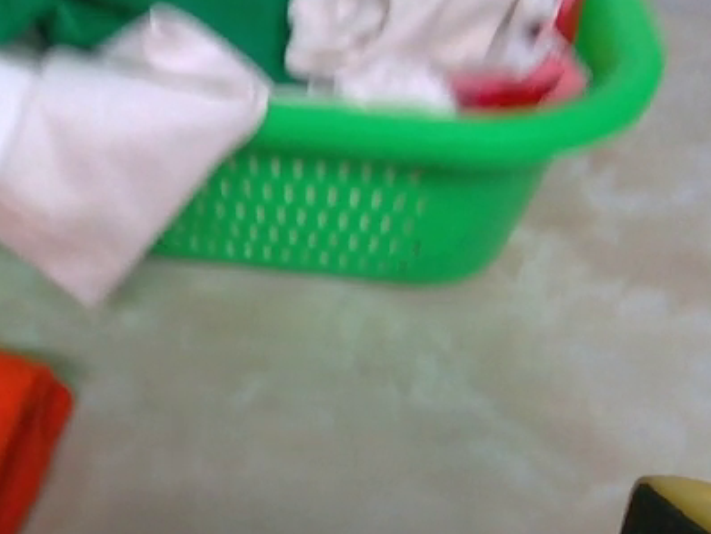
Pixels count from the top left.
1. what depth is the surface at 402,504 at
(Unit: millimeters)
Close to 217 mm.
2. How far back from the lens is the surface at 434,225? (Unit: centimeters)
Maybe 24.2 cm.
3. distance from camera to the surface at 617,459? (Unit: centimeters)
23.1 cm or so.
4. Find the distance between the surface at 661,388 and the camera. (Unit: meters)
Close to 0.252 m.
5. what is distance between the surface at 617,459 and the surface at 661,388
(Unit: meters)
Roughly 0.036 m in a straight line.
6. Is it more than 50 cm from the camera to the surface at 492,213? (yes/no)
No
